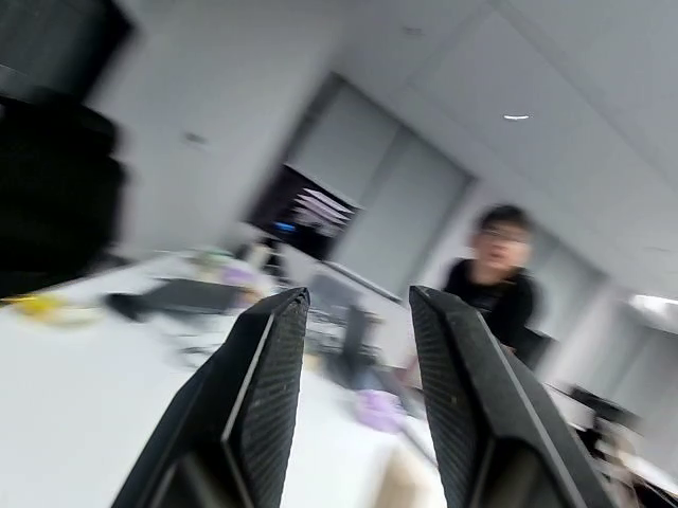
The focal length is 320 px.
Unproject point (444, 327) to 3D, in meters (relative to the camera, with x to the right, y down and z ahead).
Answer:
(0.020, 0.011, 0.070)

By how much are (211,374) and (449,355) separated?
1.83 inches

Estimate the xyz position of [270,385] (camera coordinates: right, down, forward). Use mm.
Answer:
(-16, 23, 65)

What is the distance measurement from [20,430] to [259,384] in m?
0.446

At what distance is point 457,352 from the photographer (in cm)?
6.3

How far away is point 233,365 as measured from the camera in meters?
0.063

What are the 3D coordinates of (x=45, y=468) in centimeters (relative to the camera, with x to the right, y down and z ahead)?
(-29.8, 18.8, 30.7)

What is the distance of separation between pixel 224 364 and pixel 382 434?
0.817 m

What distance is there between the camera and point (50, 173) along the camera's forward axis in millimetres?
1111

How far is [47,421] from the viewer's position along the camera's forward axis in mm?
357

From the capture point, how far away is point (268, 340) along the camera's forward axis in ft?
0.222

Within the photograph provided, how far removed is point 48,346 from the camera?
1.546 feet

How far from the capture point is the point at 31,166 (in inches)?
42.26

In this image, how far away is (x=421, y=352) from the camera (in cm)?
8.6

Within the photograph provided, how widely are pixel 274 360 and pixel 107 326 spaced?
2.281 feet

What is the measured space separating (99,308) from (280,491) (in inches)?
29.71

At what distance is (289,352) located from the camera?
7.8 cm

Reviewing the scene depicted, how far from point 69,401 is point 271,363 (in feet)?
1.619
